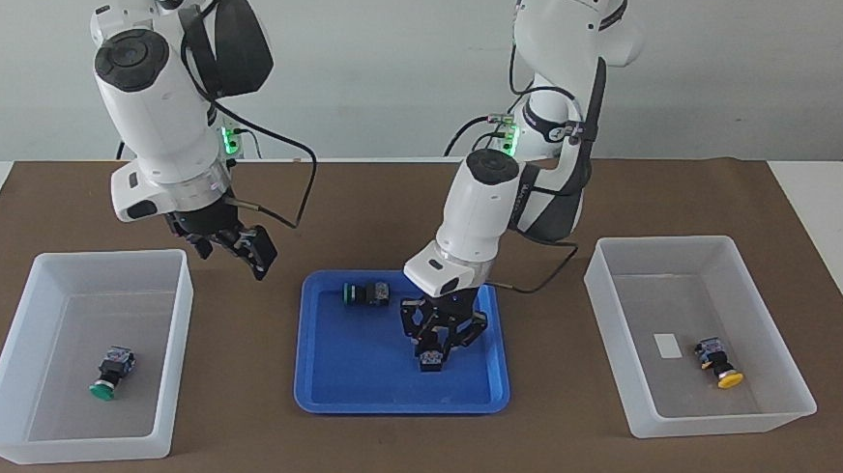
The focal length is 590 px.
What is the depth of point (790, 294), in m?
1.071
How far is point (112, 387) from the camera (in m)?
0.913
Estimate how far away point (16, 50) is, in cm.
169.2
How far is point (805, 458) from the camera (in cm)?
89.9
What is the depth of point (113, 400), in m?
0.917
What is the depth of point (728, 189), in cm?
121.5
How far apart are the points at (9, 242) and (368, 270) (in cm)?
67.0
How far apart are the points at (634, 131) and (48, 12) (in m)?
1.842
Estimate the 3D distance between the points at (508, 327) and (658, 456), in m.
0.296
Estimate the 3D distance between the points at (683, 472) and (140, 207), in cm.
83.0
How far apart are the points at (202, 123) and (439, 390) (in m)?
0.556
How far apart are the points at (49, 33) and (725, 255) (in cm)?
176.0
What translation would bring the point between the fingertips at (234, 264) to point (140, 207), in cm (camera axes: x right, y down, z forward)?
-5.8, -5.8, -18.3
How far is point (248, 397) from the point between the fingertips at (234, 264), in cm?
23.1
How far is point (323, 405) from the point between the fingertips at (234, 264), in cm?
25.7
